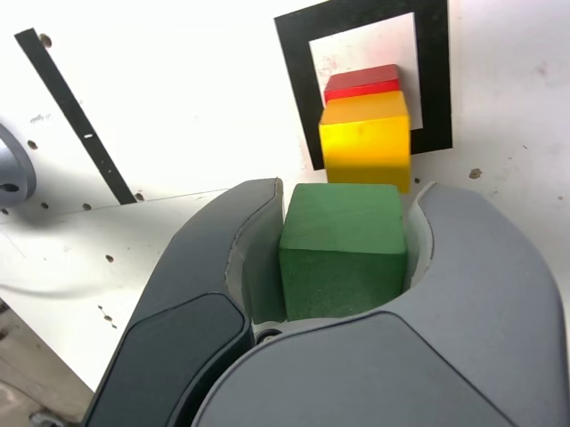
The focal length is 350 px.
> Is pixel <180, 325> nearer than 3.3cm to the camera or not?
No
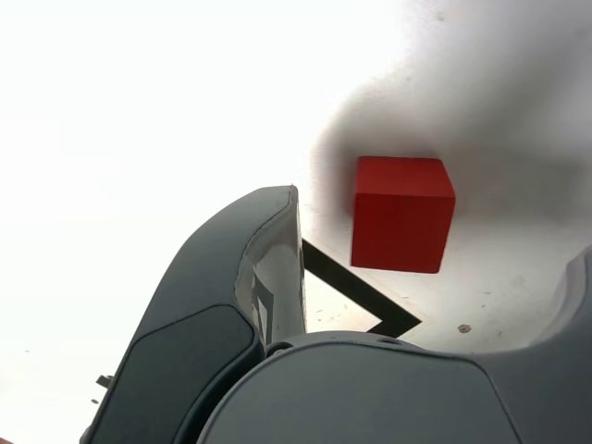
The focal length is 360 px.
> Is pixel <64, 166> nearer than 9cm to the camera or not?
No
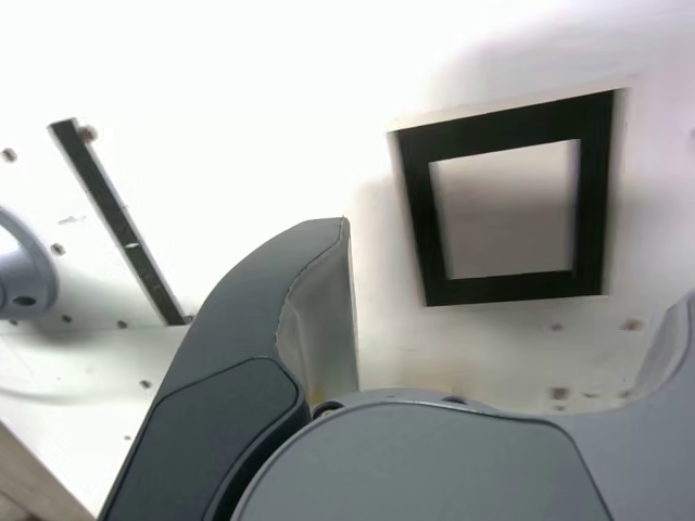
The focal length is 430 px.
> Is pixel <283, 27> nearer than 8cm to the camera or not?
No
